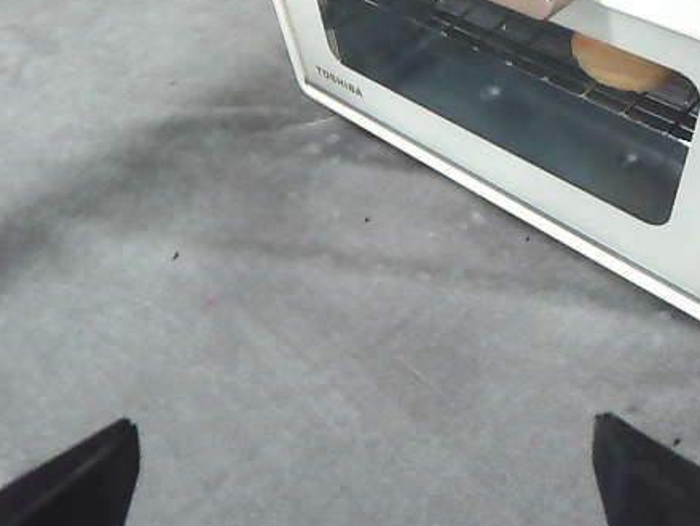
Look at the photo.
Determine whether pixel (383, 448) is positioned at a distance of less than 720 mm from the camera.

Yes

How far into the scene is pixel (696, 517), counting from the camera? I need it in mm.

88 mm

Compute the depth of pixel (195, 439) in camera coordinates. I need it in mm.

383 mm

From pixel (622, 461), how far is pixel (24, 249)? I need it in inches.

18 in

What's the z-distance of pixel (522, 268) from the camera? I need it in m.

0.41 m

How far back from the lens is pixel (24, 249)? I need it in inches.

19 in

